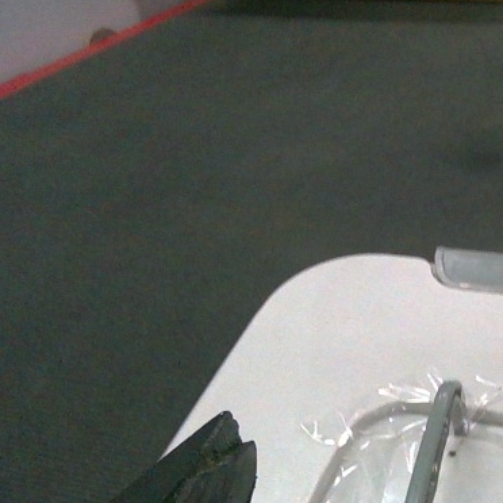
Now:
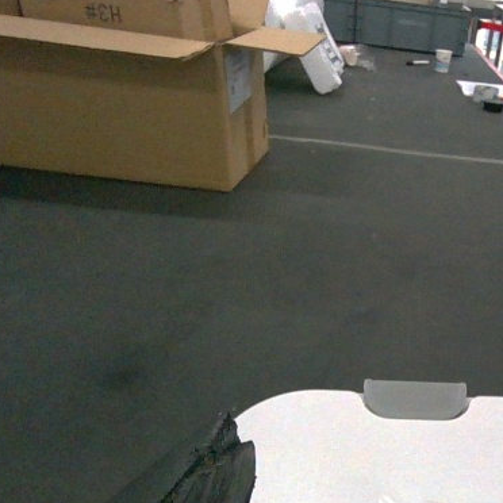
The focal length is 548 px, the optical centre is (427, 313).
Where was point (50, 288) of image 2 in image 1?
[361, 82]
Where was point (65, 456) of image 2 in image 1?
[452, 234]
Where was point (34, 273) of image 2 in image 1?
[338, 70]
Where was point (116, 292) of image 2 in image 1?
[435, 85]
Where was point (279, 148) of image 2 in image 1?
out of view
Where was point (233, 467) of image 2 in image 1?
on the gripper
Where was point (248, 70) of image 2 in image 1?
out of view
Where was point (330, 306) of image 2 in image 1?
out of view
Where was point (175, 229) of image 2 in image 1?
[471, 32]
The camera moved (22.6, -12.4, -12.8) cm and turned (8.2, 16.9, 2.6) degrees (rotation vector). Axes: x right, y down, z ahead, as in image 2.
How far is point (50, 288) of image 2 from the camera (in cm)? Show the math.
In image 1: (361, 82)
Lens distortion: small
With the camera's turn undone = (361, 82) rotated by (-8.2, -16.9, -2.6) degrees = (184, 162)
Parallax in x = 184 - 50 = 134 px
Pixels from centre = 184 - 427 = -243 px
Depth = (focal length * move right - pixels from centre * move ahead) / parallax = (548 * 22.6 - (-243) * (-12.8)) / 134 = (12384.8 - 3110.4) / 134 = 9274.4 / 134 = 69.2 cm
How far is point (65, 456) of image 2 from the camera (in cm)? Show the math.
In image 1: (452, 234)
Lens distortion: small
With the camera's turn undone = (452, 234) rotated by (-8.2, -16.9, -2.6) degrees = (286, 315)
Parallax in x = 286 - 65 = 221 px
Pixels from centre = 286 - 427 = -141 px
Depth = (focal length * move right - pixels from centre * move ahead) / parallax = (548 * 22.6 - (-141) * (-12.8)) / 221 = (12384.8 - 1804.8) / 221 = 10580 / 221 = 47.9 cm
